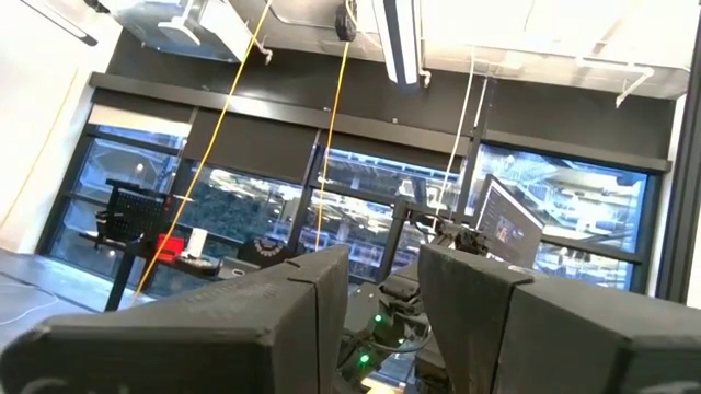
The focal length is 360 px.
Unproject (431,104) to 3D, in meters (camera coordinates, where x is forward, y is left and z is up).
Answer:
(3.195, -0.697, 0.866)

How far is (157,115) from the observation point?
3.66 m

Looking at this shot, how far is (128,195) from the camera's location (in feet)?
7.04

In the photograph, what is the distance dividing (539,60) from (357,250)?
7.060 feet

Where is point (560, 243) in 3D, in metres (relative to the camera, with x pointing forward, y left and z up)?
(2.896, -1.699, -0.355)

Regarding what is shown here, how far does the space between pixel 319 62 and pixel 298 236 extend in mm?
1706

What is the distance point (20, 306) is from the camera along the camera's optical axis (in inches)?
96.49

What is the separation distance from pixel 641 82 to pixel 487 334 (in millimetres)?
3507

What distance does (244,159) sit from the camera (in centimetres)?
346.6

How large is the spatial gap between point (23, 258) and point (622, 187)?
214.42 inches

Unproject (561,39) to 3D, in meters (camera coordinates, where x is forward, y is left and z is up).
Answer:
(2.516, -1.489, 1.152)

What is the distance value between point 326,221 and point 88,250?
2.47m

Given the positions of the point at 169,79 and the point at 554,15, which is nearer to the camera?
the point at 554,15

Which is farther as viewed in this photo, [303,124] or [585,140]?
[303,124]

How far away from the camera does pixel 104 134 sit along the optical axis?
3.74 meters

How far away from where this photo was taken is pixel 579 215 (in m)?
2.90

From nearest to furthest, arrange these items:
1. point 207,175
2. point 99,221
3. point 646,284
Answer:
point 99,221
point 646,284
point 207,175

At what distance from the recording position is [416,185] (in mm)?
3190

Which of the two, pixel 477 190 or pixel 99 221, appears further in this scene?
pixel 477 190

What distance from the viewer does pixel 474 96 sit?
3.11m

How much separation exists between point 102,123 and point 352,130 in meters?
2.73

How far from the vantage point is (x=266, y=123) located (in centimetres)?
347.6

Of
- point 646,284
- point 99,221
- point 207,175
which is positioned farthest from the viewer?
point 207,175
